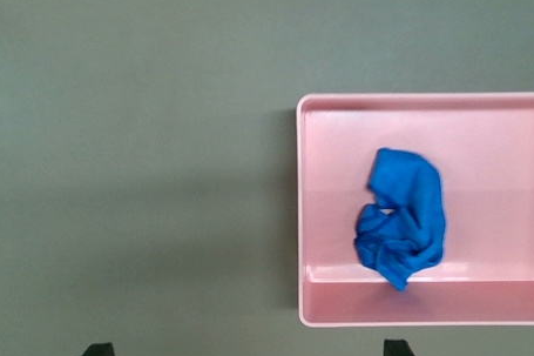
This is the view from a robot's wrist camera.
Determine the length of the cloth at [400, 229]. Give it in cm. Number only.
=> 15.0
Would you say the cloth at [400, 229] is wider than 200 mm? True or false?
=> False
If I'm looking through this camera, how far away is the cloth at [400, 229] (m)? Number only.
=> 0.542
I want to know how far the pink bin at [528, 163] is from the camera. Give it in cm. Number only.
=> 54.1
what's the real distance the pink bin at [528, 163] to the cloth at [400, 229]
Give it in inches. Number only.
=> 6.8
